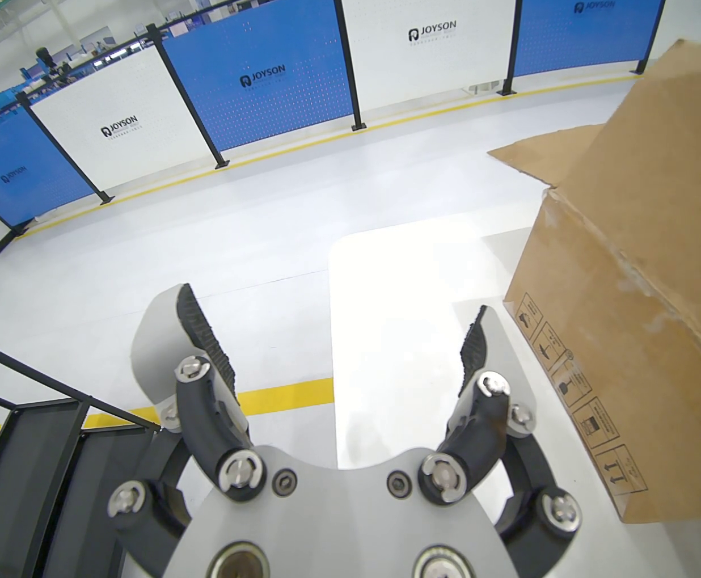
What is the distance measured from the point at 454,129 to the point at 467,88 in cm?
74.2

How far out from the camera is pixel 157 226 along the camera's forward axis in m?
2.121

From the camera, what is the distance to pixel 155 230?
209.1 cm

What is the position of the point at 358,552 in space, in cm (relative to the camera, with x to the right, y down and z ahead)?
(0.2, 4.7, 4.6)

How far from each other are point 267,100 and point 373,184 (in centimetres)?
136.4

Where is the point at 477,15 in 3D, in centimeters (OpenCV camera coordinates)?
(101.5, -217.1, 205.9)

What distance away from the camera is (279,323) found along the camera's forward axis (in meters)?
1.253

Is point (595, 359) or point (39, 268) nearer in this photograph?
point (595, 359)

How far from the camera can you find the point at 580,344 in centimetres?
22.9

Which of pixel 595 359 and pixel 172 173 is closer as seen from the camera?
pixel 595 359

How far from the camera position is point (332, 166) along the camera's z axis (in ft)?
7.216

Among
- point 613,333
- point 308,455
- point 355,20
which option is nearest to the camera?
point 613,333

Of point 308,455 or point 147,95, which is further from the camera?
point 147,95

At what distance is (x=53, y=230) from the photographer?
2.555 metres

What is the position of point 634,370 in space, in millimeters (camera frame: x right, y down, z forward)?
(198, 56, 181)

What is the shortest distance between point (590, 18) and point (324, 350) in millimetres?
3545

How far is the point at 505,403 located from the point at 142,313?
1864 millimetres

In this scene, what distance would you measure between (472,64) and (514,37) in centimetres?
38.6

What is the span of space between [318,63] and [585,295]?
107.84 inches

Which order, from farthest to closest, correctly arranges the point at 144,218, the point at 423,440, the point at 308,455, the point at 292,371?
the point at 144,218 → the point at 292,371 → the point at 308,455 → the point at 423,440

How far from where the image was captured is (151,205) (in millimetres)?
2415

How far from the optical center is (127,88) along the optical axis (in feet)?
7.002

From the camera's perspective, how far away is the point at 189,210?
86.27 inches
